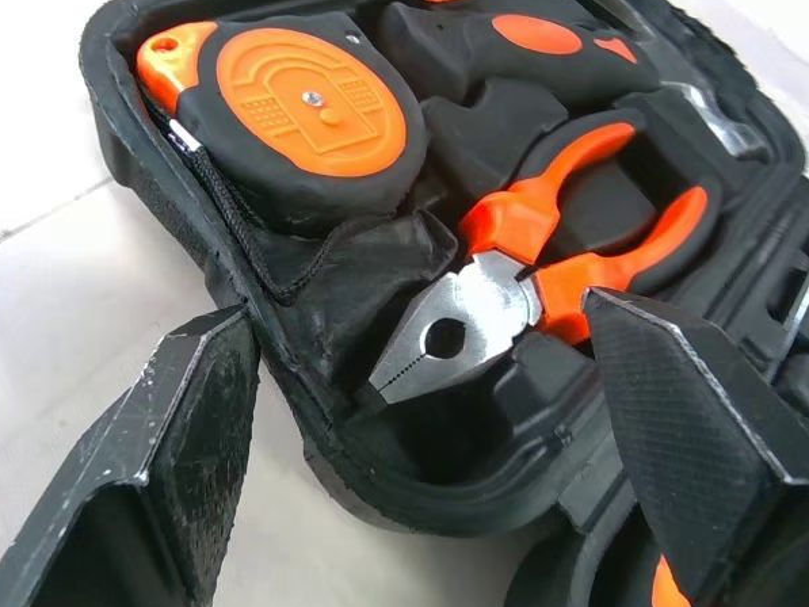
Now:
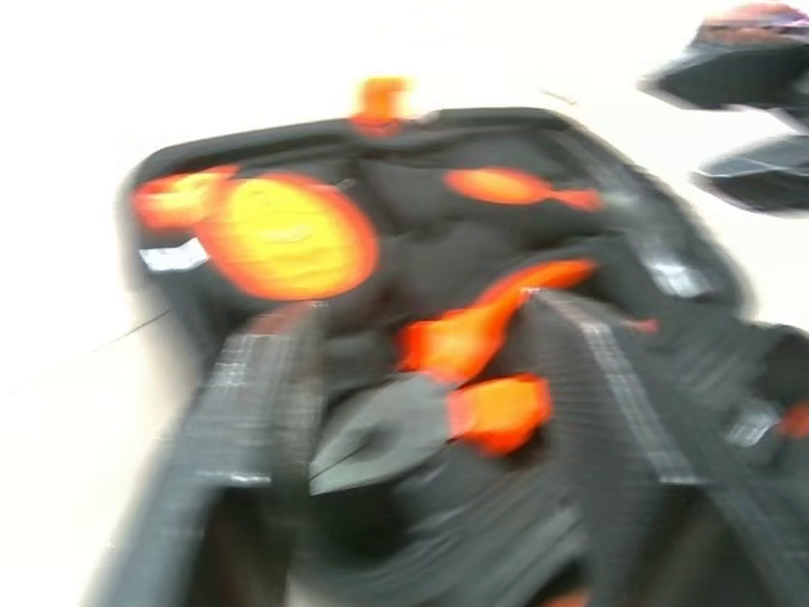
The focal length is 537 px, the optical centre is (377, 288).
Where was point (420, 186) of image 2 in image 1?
[463, 24]
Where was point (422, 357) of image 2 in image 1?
[493, 222]
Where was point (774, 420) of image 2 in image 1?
out of view
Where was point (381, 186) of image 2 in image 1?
[420, 26]
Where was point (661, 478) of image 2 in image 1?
on the gripper
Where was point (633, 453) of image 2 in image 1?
on the gripper
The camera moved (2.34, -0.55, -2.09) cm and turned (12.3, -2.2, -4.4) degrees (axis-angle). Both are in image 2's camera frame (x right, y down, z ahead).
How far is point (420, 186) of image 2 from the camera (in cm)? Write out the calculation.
In image 1: (463, 24)
Lens distortion: small
Without the rotation = (463, 24) rotated by (-12.3, 2.2, 4.4) degrees = (492, 161)
Parallax in x = 492 - 420 = 72 px
Pixels from centre = 492 - 377 = 115 px
Depth = (focal length * move right - pixels from centre * move ahead) / parallax = (537 * 2.34 - 115 * (-2.09)) / 72 = (1256.58 - (-240.35)) / 72 = 1496.93 / 72 = 20.8 cm
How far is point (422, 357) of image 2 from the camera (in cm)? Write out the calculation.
In image 1: (493, 222)
Lens distortion: small
Without the rotation = (493, 222) rotated by (-12.3, 2.2, 4.4) degrees = (515, 348)
Parallax in x = 515 - 422 = 93 px
Pixels from centre = 515 - 377 = 138 px
Depth = (focal length * move right - pixels from centre * move ahead) / parallax = (537 * 2.34 - 138 * (-2.09)) / 93 = (1256.58 - (-288.42)) / 93 = 1545 / 93 = 16.6 cm
